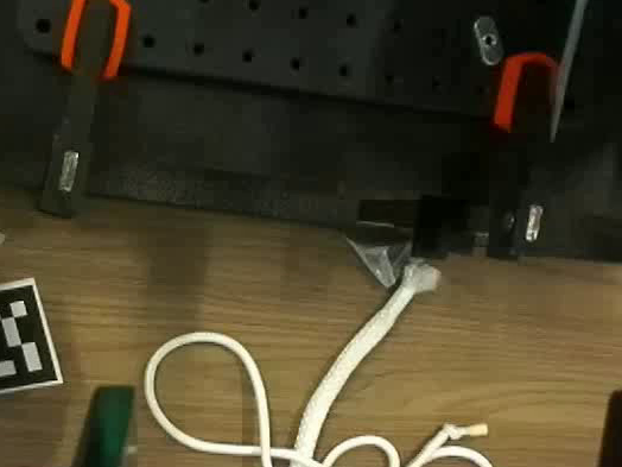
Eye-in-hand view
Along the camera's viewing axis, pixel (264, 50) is 17.7 in out.
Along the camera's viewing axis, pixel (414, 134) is 19.0 in out.
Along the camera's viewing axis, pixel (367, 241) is 22.8 in out.
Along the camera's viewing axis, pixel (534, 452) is 24.8 in out.
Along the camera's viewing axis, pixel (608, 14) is 19.7 in out.
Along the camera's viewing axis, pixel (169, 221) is 21.6 in out.
